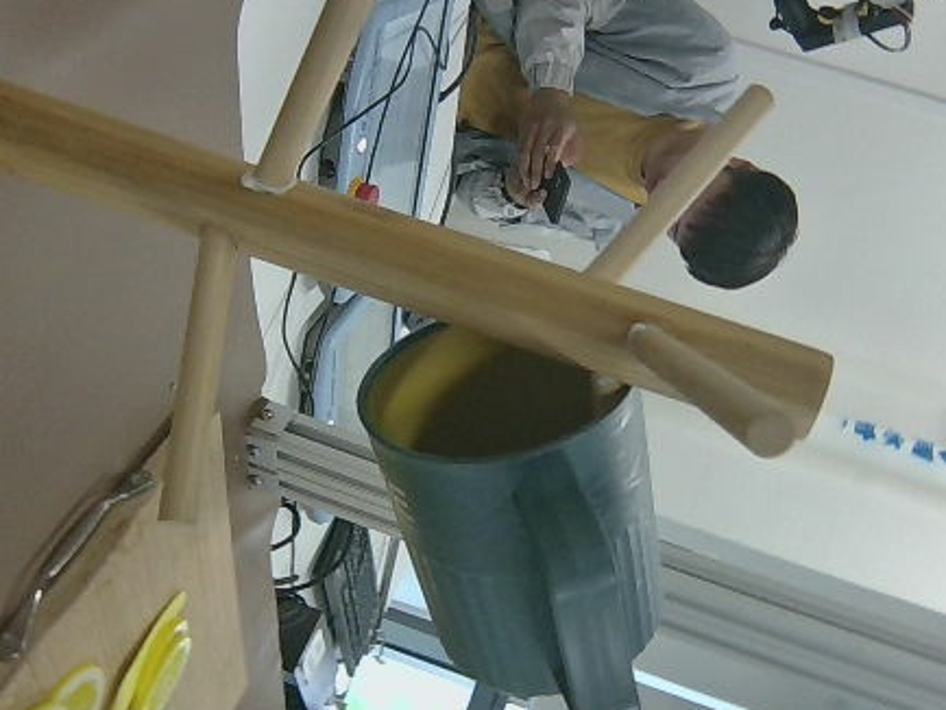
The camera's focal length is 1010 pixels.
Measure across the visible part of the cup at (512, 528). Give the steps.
True size ≈ 7.3 cm
Opposite edges: (414, 563), (650, 479)
Size in pixels = √((650 − 414)² + (563 − 479)²) = 251 px
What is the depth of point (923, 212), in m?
2.59
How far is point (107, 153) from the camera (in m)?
0.28
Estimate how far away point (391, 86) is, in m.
0.95
